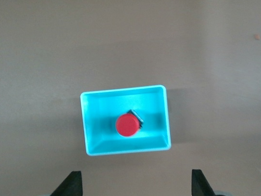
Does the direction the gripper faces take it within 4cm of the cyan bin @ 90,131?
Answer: Nope.
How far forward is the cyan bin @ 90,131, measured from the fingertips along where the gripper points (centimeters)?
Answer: 16.9cm.
